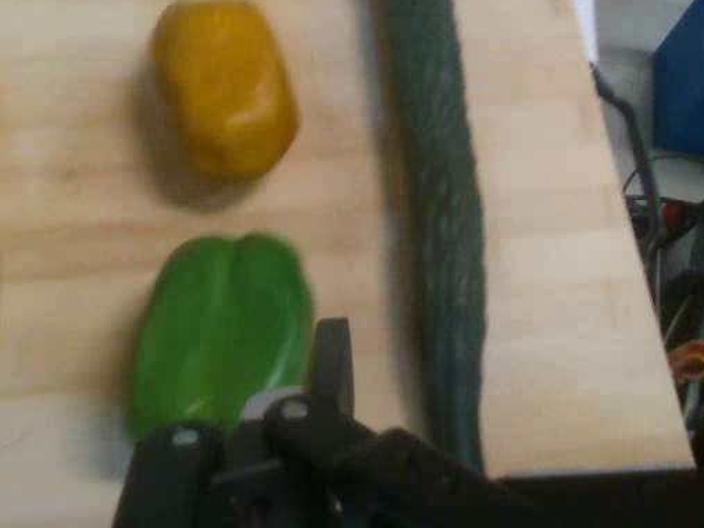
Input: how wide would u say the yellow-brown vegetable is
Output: 54 mm
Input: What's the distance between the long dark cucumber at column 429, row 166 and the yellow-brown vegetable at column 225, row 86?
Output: 99 mm
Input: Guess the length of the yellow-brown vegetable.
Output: 82 mm
